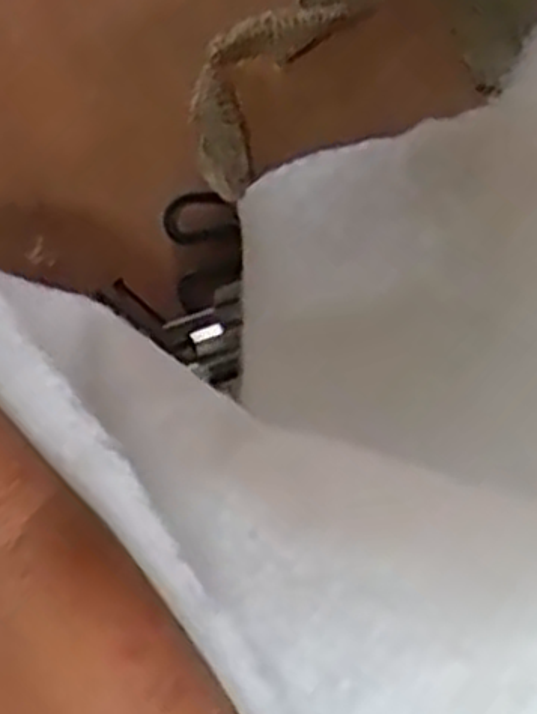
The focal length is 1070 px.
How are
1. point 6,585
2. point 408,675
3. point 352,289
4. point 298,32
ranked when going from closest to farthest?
point 6,585 → point 408,675 → point 352,289 → point 298,32

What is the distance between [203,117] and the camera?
608 millimetres

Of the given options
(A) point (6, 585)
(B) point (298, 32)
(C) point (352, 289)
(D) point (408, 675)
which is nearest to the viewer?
(A) point (6, 585)

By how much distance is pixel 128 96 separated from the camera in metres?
0.623

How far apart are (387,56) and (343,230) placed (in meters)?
0.249

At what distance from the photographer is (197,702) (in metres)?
0.331

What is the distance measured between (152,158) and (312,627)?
318 millimetres

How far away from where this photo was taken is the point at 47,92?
0.634 meters

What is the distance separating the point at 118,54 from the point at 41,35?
5.6 centimetres

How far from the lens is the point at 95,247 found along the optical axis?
1.979ft

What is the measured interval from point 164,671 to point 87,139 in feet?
1.240

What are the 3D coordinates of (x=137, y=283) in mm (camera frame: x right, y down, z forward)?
(-72, -41, 587)

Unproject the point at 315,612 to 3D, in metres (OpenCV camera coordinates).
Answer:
(0.015, 0.085, 0.376)

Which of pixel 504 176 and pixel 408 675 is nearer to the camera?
pixel 408 675

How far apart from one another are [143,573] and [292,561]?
5.7 centimetres

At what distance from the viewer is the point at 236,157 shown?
60.0 centimetres

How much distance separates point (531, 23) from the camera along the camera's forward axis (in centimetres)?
62.6

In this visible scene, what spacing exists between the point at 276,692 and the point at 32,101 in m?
0.400

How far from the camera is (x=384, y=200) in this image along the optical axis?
1.628ft

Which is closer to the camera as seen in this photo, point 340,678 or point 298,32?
point 340,678

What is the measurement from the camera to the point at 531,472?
0.407 m

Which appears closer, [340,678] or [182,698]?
[182,698]

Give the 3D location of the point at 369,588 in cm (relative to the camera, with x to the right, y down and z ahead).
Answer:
(3.3, 7.6, 37.0)
